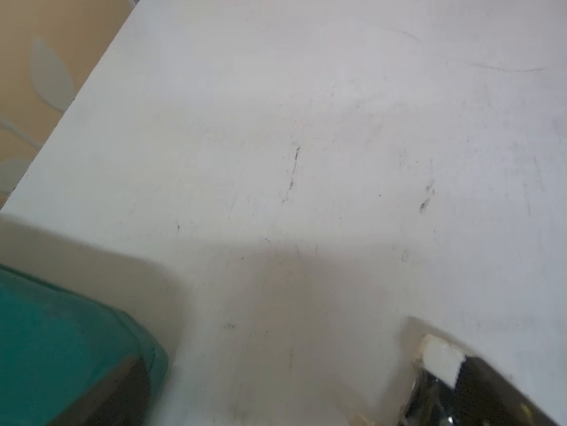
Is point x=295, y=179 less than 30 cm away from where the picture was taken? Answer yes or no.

yes

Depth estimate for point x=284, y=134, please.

Approximately 25.0 cm.

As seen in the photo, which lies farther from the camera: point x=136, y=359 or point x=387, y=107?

point x=387, y=107

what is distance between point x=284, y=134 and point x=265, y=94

Straight line: 4.8 cm.

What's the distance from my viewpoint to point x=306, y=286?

Close to 19.3 cm.

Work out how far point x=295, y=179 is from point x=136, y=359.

My estimate is 15.5 cm.

